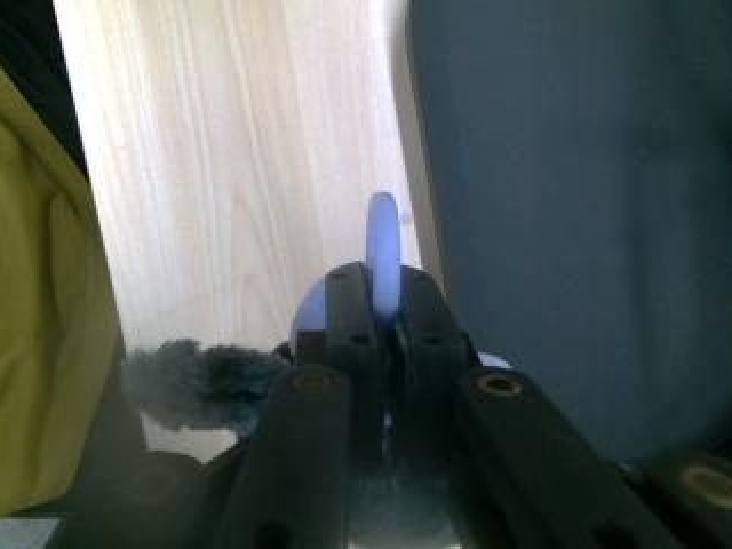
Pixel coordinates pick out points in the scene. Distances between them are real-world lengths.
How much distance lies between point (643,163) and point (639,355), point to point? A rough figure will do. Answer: 4 inches
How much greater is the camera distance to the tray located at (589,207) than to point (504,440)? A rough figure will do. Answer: 7 inches
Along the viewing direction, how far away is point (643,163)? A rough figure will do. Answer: 9 inches
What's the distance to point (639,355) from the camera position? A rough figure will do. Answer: 10 inches
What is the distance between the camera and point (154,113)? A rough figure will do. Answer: 9 inches
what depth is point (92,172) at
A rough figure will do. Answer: 9 inches
